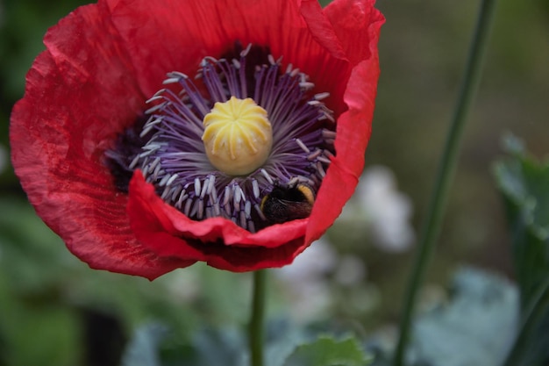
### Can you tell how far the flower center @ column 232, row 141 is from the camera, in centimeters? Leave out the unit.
29.6

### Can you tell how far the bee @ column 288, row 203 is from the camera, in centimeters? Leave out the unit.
28.3

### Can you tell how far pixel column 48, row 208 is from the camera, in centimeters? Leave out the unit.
27.2

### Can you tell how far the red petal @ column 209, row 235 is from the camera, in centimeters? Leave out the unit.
27.1

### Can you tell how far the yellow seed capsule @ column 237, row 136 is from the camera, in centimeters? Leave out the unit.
29.4

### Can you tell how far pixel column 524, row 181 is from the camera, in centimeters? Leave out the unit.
34.4

